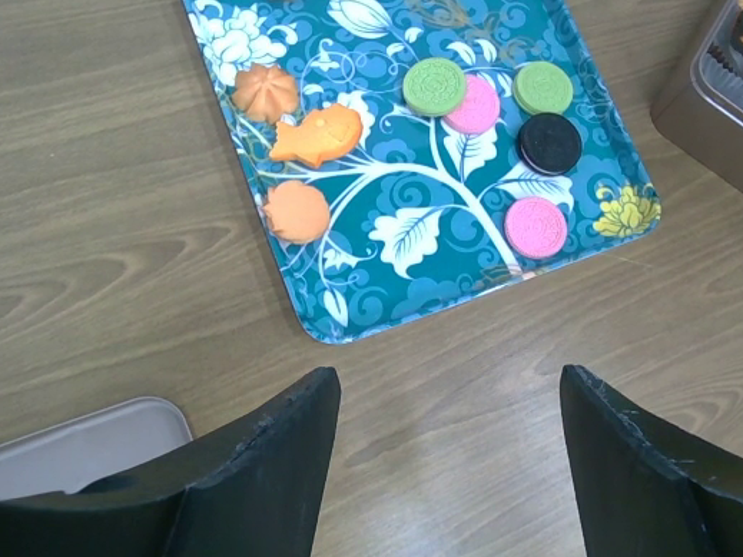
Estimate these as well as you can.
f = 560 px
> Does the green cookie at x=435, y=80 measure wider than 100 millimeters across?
no
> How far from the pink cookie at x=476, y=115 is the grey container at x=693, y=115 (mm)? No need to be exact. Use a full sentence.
The Euclidean distance from the grey container at x=693, y=115 to the pink cookie at x=476, y=115 measures 159 millimeters.
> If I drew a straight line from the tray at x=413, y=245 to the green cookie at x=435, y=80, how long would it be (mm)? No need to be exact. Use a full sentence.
Measured in 3D, the distance from the tray at x=413, y=245 to the green cookie at x=435, y=80 is 118 millimeters.
